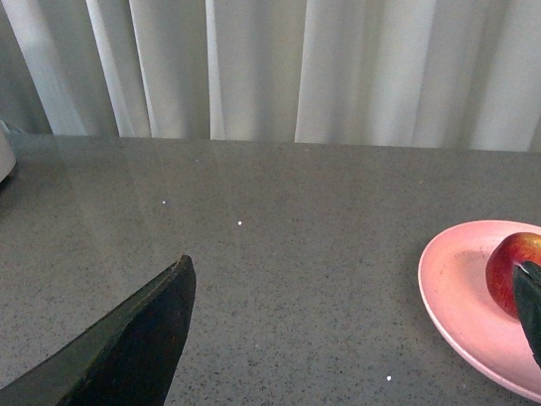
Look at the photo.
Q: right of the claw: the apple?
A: yes
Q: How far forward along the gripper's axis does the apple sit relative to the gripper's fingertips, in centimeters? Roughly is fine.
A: 21 cm
